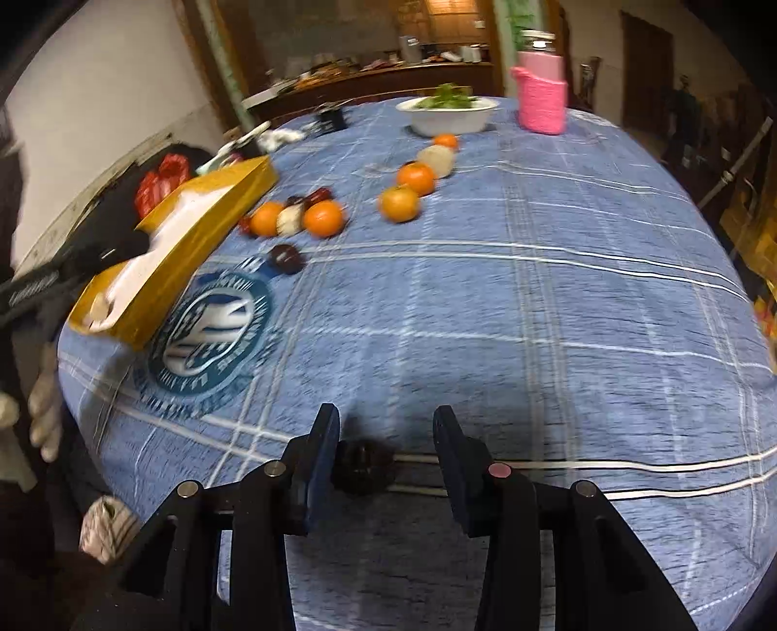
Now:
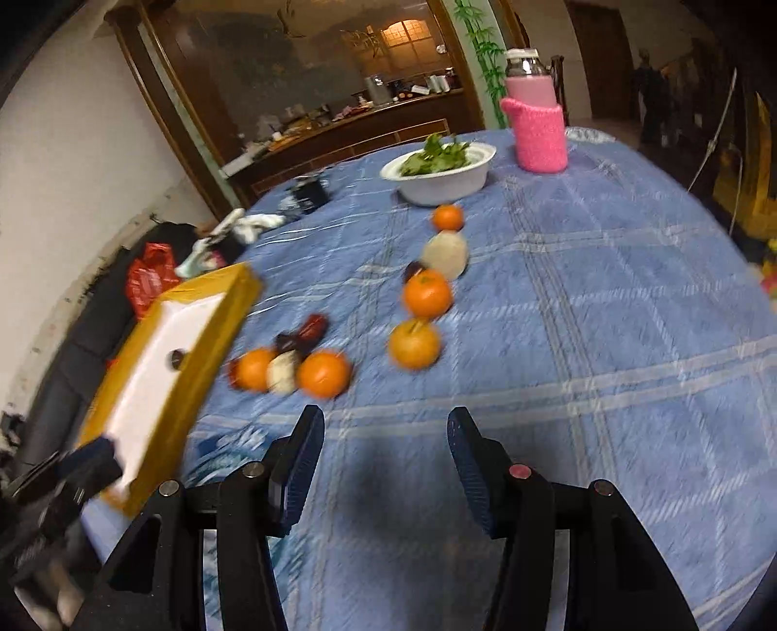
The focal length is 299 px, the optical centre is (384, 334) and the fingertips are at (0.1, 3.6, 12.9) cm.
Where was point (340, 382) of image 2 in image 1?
[335, 225]
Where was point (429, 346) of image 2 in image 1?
[410, 202]
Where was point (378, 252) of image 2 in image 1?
[382, 159]
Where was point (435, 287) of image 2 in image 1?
[423, 171]
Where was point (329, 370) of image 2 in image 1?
[328, 213]
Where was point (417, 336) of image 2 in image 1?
[401, 193]
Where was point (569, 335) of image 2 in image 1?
[524, 219]
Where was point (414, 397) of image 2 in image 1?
[392, 239]
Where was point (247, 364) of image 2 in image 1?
[259, 213]
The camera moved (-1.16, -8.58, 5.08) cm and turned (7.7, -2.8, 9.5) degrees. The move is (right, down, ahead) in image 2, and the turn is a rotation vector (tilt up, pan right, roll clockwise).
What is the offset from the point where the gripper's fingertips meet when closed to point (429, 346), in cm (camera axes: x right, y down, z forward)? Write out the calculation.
Match in image 1: (410, 202)
Lens distortion: too large to triangulate
Depth by eye: about 18.2 cm
Right of the camera = (x - centre x) * depth / focal length = (429 - 384) * 18.2 / 299 = 2.7 cm
Down from the camera = (y - centre y) * depth / focal length = (346 - 334) * 18.2 / 299 = 0.7 cm
From the fingertips = (right, down, depth) - fingertips = (2.7, 0.7, 18.2) - (0.1, 3.6, 12.9) = (2.6, -2.9, 5.3) cm
Between the fingers? no
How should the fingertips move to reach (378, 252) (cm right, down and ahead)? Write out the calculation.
Match in image 1: (382, 159)
Lens distortion: too large to triangulate
Depth by eye: about 30.9 cm
Right of the camera: about -0.6 cm
Down from the camera: about -8.7 cm
From the fingertips = (right, down, depth) - fingertips = (-0.6, -8.7, 30.9) - (0.1, 3.6, 12.9) = (-0.7, -12.3, 18.0) cm
Between the fingers? no
